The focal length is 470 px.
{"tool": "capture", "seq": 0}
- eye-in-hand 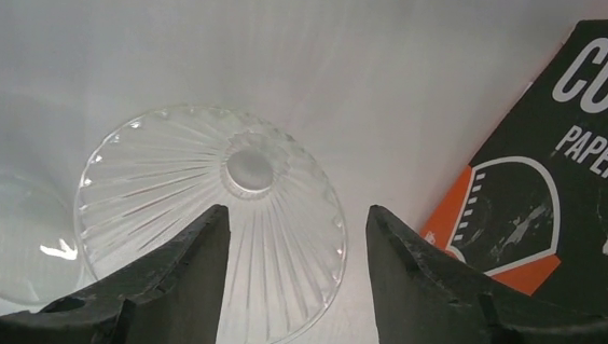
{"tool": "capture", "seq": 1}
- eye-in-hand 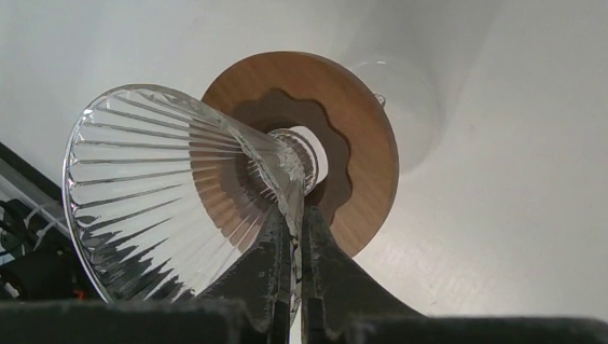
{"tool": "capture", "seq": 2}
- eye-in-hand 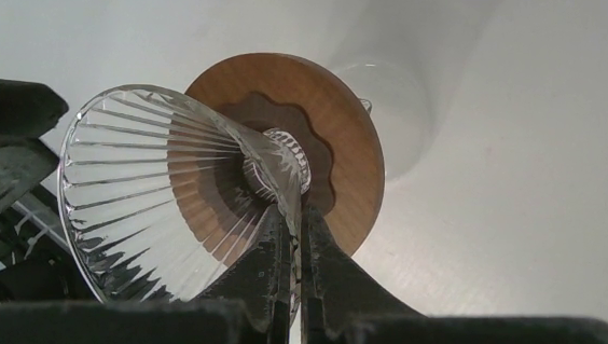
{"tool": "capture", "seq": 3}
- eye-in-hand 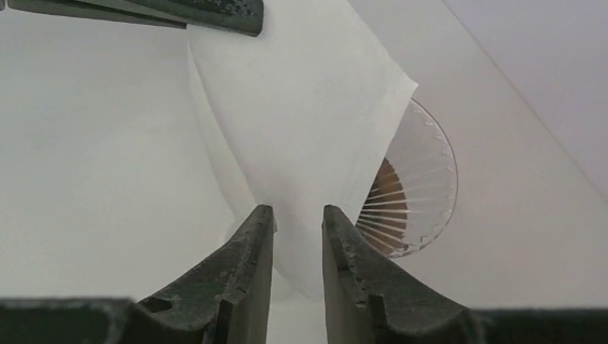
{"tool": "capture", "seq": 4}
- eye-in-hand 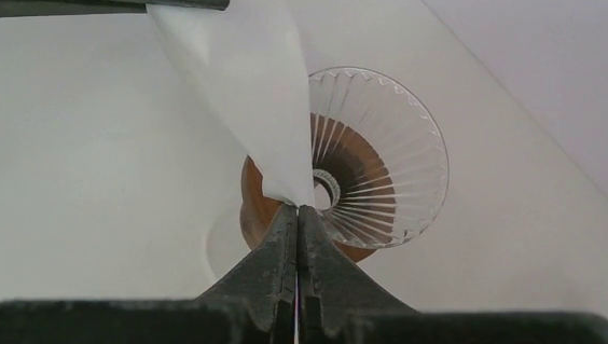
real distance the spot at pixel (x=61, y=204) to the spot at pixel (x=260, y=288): 32.6 cm
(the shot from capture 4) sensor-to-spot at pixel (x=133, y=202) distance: 37.7 cm
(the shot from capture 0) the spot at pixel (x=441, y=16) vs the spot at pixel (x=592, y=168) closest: the spot at pixel (x=592, y=168)
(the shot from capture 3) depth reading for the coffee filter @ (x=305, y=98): 16.6 cm
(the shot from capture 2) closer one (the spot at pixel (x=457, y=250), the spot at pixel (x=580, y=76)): the spot at pixel (x=580, y=76)
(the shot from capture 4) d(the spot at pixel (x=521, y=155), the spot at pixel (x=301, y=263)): 57.6 cm
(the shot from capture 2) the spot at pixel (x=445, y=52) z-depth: 28.8 cm
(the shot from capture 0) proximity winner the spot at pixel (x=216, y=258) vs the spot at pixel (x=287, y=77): the spot at pixel (x=216, y=258)
